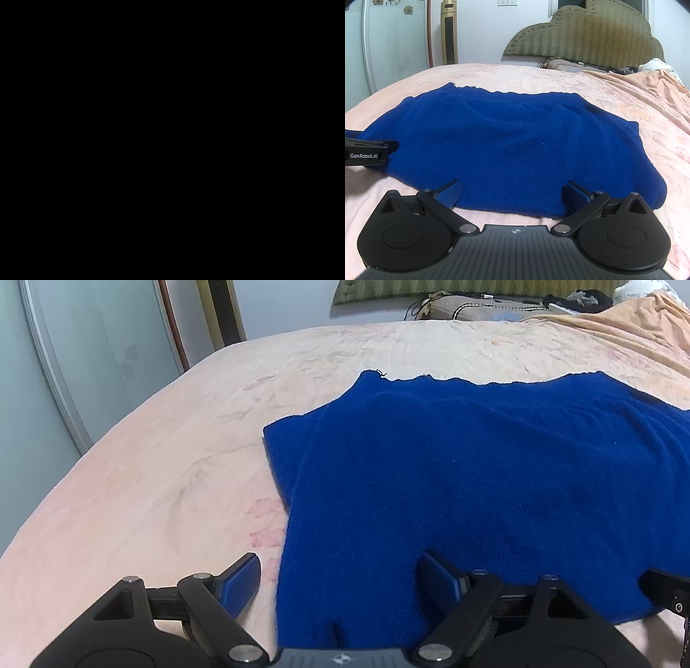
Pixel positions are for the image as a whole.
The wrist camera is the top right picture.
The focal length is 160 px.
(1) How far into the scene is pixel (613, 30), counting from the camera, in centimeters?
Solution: 102 centimeters.
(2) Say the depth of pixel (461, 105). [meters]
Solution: Pixel (461, 105) sits about 0.22 meters away.
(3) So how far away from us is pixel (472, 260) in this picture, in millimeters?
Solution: Depth: 39 millimeters.
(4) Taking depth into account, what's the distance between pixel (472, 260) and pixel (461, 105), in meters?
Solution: About 0.22 meters.
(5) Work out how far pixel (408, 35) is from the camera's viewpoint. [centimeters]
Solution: Looks like 85 centimeters.
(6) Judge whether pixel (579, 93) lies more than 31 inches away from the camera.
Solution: No
